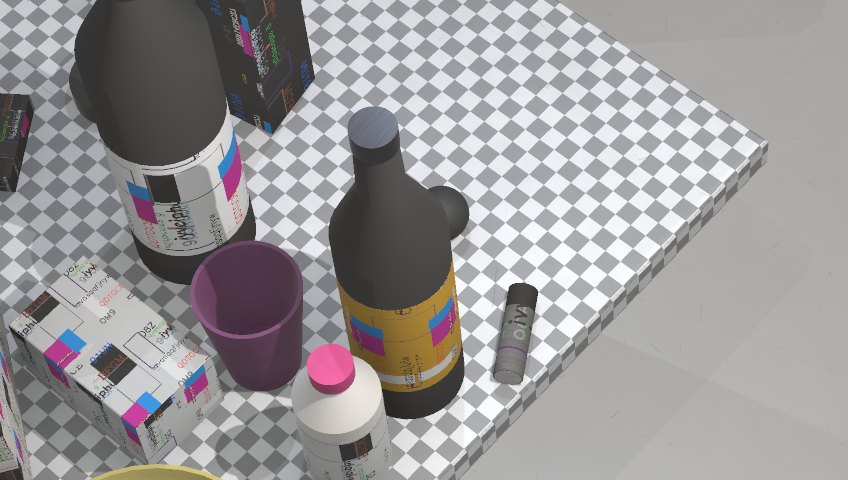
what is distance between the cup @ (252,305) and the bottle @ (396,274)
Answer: 0.21 metres.
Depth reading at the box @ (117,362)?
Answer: 1.65 metres.
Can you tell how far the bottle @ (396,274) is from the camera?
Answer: 1.52 metres.
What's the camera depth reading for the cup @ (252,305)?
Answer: 1.70 metres.
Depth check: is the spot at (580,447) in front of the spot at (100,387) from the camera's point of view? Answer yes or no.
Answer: No.
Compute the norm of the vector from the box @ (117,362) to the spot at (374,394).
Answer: 0.18 metres.
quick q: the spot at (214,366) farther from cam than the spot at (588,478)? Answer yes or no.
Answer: No.
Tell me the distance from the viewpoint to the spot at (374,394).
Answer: 1.58 metres.
